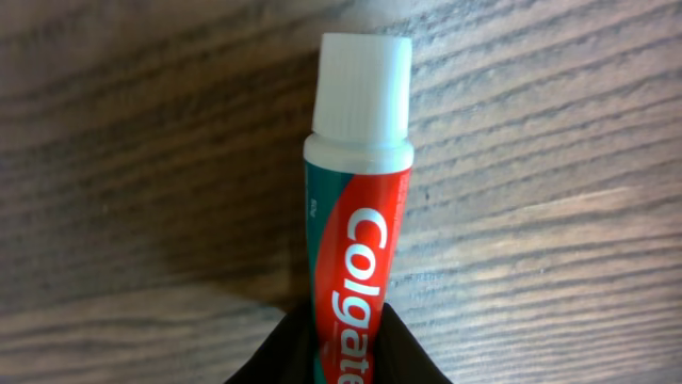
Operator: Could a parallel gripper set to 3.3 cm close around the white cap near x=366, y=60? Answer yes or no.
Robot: yes
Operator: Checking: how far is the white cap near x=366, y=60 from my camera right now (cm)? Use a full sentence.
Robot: Measured from the camera, the white cap near x=366, y=60 is 6.2 cm away.
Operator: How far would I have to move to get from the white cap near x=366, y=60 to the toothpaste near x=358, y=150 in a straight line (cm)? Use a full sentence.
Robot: A string stretched from the white cap near x=366, y=60 to the toothpaste near x=358, y=150 would measure 1.6 cm.
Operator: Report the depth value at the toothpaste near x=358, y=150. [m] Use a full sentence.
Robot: From the viewpoint of this photo, the toothpaste near x=358, y=150 is 0.064 m away.
